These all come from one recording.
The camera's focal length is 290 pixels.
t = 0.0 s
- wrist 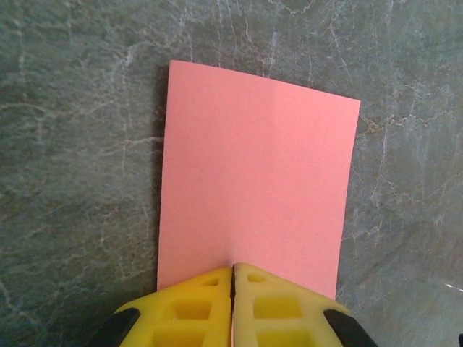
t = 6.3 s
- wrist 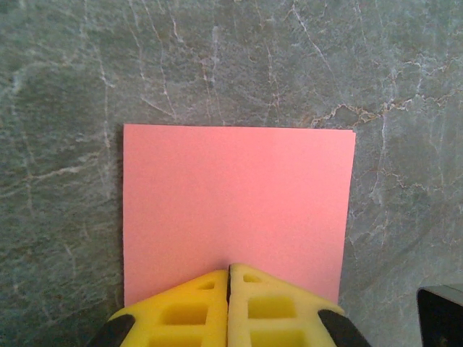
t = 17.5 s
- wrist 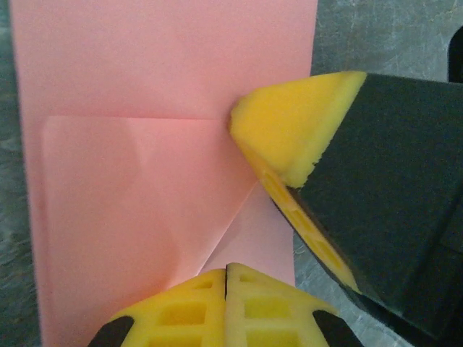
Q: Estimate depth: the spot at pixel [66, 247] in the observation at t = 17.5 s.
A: 7.3 centimeters
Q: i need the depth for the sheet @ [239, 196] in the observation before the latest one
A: 9.0 centimeters
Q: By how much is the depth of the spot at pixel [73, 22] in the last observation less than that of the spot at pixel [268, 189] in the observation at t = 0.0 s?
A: 3.4 centimeters
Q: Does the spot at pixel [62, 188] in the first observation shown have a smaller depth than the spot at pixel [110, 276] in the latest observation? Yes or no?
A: Yes
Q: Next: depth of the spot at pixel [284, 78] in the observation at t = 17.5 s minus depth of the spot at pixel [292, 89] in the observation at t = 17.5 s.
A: 2.9 centimeters
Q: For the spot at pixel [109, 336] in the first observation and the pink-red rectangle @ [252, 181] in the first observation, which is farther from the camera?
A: The pink-red rectangle @ [252, 181] in the first observation
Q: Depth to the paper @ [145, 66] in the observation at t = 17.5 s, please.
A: 7.6 centimeters
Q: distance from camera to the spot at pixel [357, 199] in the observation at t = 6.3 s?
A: 13.2 centimeters
